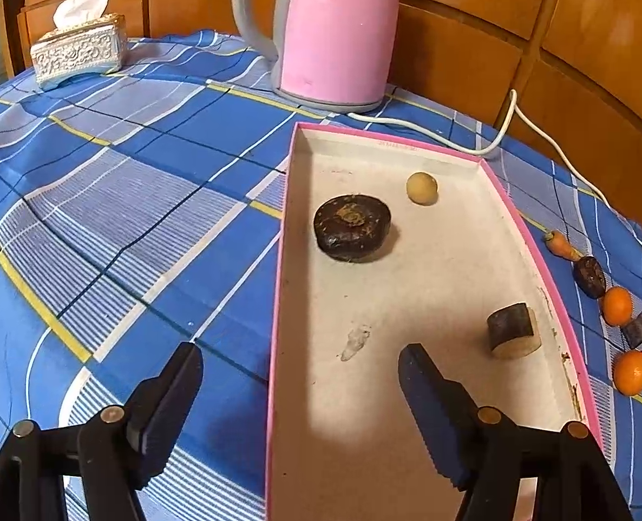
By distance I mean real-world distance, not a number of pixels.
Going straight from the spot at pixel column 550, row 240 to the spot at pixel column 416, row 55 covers 346 millimeters.
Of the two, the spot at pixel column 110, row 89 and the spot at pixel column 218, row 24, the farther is the spot at pixel column 218, row 24.
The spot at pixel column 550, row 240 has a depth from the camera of 277 millimeters.
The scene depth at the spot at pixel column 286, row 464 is 130 millimeters.
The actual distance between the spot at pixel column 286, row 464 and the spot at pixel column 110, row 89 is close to 508 millimeters.
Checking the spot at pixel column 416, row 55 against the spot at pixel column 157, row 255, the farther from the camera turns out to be the spot at pixel column 416, row 55.
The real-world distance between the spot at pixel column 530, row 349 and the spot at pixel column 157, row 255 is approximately 240 millimeters.
